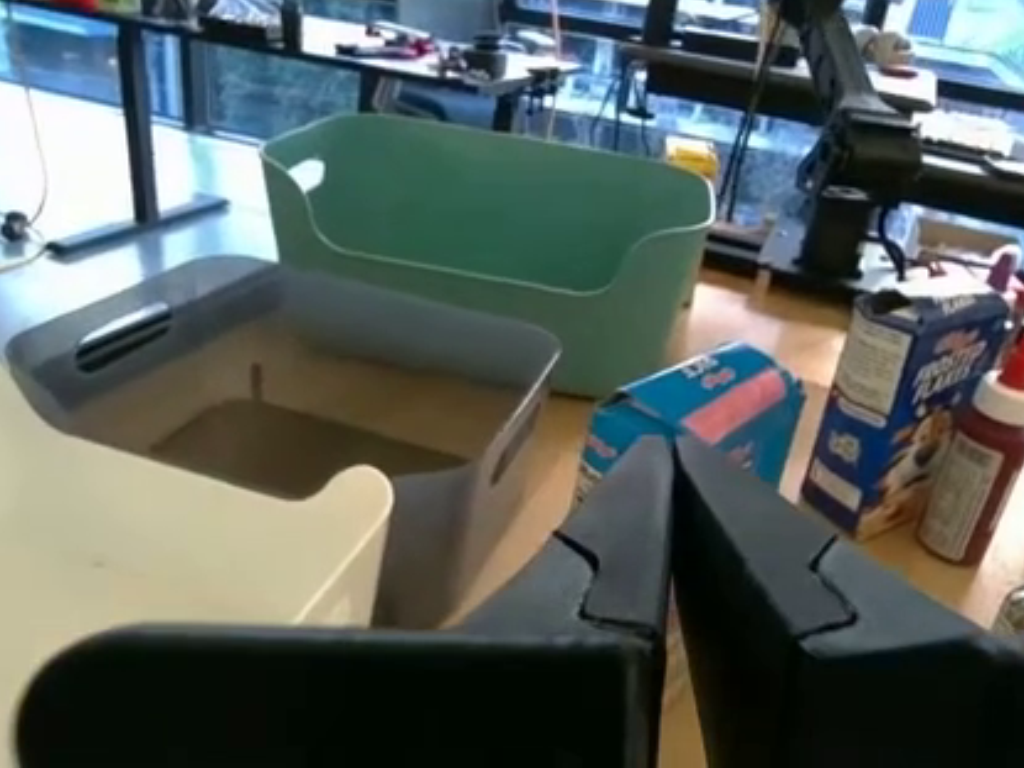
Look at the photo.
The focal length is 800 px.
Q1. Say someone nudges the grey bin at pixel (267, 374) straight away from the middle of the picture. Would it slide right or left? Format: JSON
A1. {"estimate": "left"}

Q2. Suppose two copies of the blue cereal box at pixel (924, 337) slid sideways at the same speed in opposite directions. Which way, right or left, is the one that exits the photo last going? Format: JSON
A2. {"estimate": "left"}

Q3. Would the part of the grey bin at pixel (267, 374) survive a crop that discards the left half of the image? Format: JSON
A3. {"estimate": "no"}

